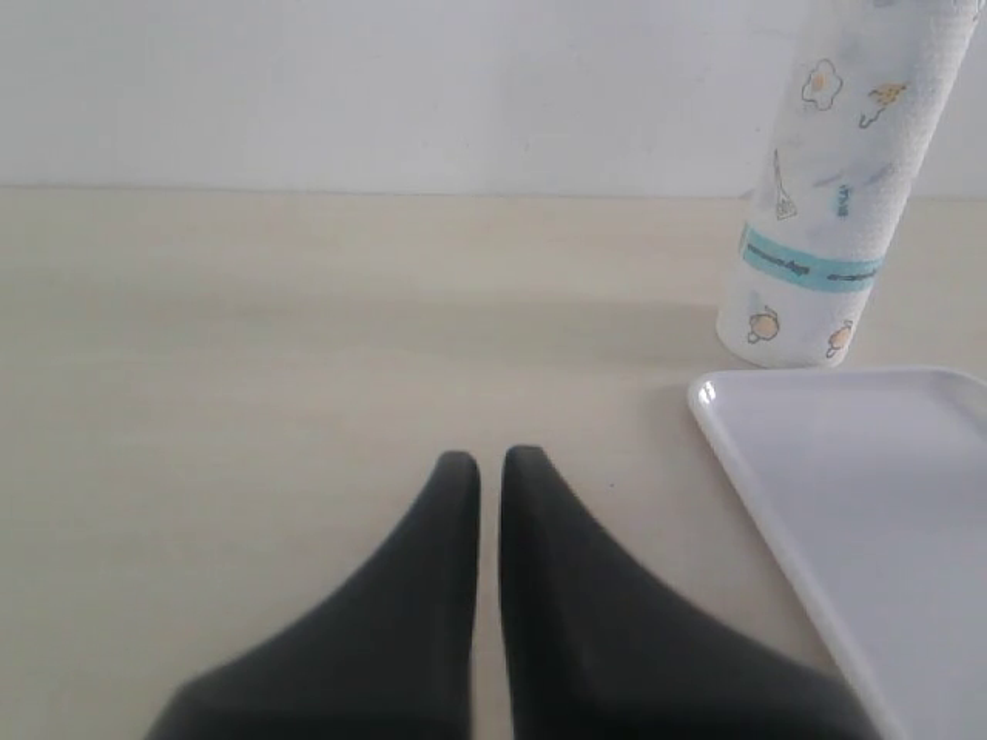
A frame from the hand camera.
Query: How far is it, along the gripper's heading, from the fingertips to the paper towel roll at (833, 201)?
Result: 31.6 cm.
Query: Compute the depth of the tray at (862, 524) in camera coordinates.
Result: 35.4 cm.
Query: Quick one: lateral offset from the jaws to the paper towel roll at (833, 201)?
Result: Right by 18.5 cm.
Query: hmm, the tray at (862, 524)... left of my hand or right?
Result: Right.
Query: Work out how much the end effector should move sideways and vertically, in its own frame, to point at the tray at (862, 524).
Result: Right by 17.0 cm; down by 13.4 cm.
